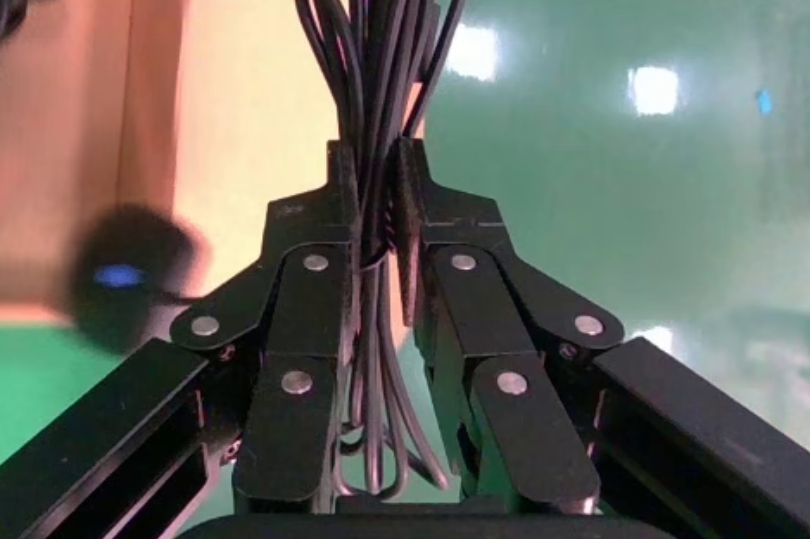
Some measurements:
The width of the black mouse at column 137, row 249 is 6 centimeters.
